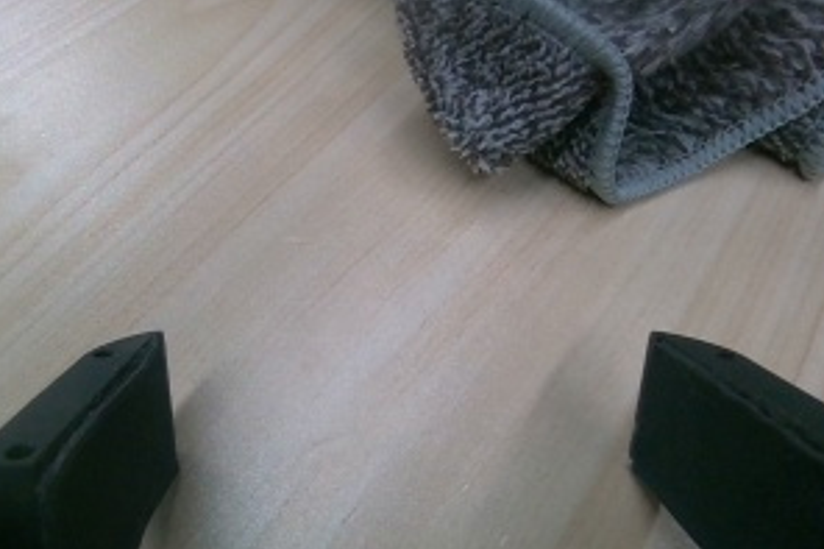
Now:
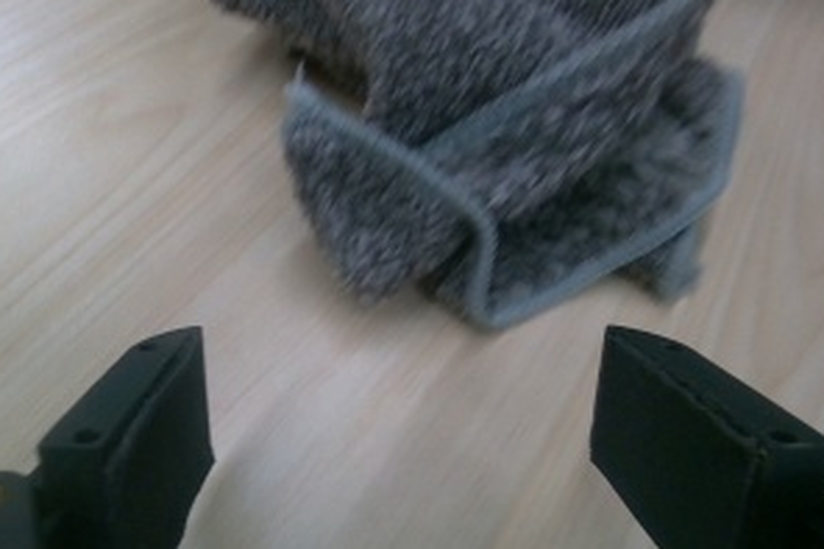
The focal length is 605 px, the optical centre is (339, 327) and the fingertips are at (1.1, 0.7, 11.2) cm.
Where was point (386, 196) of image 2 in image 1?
[509, 46]
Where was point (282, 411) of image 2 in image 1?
[393, 284]
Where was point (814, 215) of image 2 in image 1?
out of view
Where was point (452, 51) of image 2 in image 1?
out of view
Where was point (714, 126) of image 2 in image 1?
out of view
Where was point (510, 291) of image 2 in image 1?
[636, 164]
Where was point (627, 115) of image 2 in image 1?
out of view
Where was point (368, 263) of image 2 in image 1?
[487, 123]
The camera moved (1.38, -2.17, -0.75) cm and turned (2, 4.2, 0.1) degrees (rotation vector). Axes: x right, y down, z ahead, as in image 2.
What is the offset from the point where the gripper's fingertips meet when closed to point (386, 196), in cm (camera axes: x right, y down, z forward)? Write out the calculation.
In image 1: (509, 46)
Lens distortion: small
Corrected for the turn = (509, 46) rotated by (-2, -4.2, -0.1) degrees = (459, 76)
Parallax in y = 76 - 196 = -120 px
Pixels from centre = 76 - 327 = -251 px
Depth = (focal length * move down - pixels from centre * move ahead) / parallax = (605 * (-2.17) - (-251) * (-0.75)) / (-120) = (-1312.85 - 188.25) / (-120) = -1501.1 / (-120) = 12.5 cm
Right of the camera = (x - centre x) * depth / focal length = (386 - 339) * 12.5 / 605 = 1.0 cm
Down from the camera = (y - centre y) * depth / focal length = (196 - 327) * 12.5 / 605 = -2.7 cm
From the fingertips = (right, down, depth) - fingertips = (1.0, -2.7, 12.5) - (1.1, 0.7, 11.2) = (-0.1, -3.4, 1.3) cm
Would closing now pinch that exact spot? no
